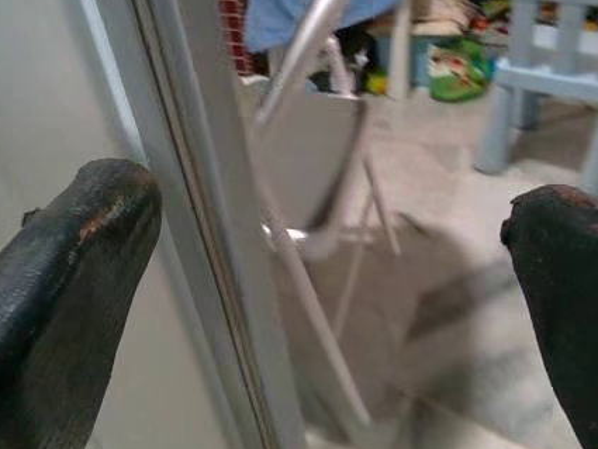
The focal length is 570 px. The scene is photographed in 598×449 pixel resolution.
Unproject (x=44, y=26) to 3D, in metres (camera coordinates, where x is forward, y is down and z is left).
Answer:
(0.202, -0.073, 0.093)

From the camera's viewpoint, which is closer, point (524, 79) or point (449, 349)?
point (449, 349)

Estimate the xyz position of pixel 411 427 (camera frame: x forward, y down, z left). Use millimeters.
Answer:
(912, 308, -171)

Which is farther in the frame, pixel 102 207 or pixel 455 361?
pixel 455 361

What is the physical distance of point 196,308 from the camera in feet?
0.913

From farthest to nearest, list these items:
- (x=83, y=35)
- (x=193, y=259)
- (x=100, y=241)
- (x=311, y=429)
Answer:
(x=311, y=429) → (x=193, y=259) → (x=83, y=35) → (x=100, y=241)

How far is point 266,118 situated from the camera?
0.566 metres

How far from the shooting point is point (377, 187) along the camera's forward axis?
1.088 m

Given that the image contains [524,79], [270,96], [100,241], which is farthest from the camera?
[524,79]

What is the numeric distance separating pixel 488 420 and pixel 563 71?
0.688 m

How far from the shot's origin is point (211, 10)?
0.692 feet

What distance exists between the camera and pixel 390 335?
3.398 ft

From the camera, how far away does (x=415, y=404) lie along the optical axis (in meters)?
0.937

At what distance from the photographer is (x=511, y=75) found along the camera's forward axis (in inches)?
47.33

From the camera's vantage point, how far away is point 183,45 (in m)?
0.197

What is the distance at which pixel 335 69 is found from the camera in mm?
940

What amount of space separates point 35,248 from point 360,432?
0.910 metres

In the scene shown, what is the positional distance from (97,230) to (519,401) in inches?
38.08

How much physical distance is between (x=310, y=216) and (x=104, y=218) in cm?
63.7

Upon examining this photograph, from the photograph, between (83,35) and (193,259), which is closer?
(83,35)

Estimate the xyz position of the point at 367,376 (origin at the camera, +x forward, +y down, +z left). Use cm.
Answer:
(98.0, 25.0, -11.3)

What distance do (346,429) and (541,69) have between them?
0.801 metres

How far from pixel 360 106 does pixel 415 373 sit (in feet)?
1.474
